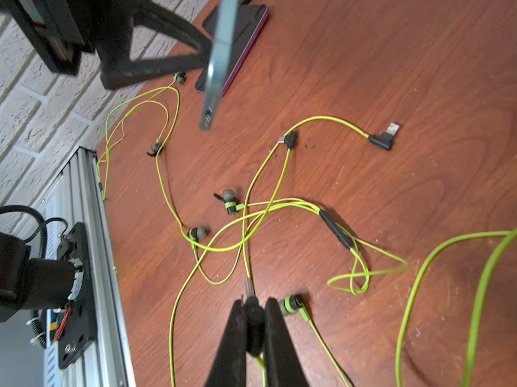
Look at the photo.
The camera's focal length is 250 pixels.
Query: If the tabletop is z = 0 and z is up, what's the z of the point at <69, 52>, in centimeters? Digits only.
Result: 16.7
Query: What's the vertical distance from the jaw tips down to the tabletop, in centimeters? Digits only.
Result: 11.5
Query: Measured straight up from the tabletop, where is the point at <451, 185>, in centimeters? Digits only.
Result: 0.0
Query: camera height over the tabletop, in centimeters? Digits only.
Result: 20.7
